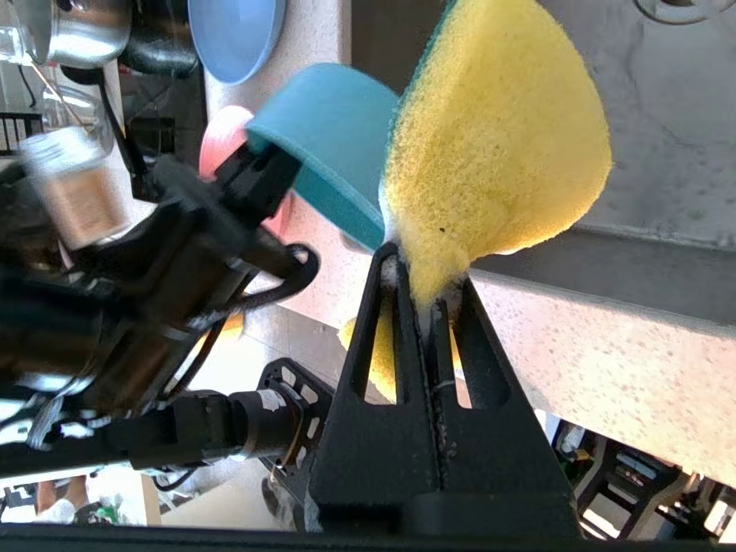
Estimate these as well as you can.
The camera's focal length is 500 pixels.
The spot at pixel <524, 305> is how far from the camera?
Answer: 39.9 centimetres
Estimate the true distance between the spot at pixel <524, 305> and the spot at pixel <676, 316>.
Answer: 10.7 centimetres
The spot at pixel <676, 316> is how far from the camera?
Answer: 32.7 centimetres
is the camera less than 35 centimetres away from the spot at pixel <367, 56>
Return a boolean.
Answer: false
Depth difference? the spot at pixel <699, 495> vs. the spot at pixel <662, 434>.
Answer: 65.0 centimetres
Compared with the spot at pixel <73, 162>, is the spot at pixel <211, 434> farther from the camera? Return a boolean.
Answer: true
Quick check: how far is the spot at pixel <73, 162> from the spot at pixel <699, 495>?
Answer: 121.9 centimetres
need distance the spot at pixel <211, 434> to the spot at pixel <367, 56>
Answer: 44.8 centimetres
